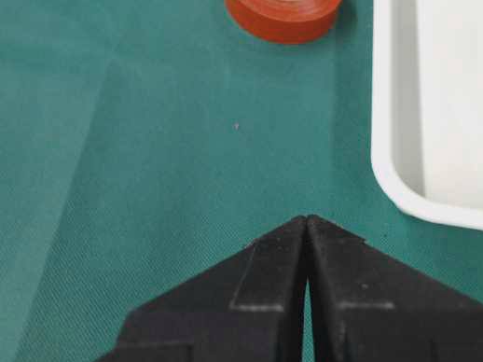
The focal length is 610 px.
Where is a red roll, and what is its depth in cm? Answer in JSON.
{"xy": [280, 13], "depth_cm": 34.6}
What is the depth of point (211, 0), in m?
0.371
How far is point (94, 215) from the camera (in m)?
0.289
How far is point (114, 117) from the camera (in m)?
0.319
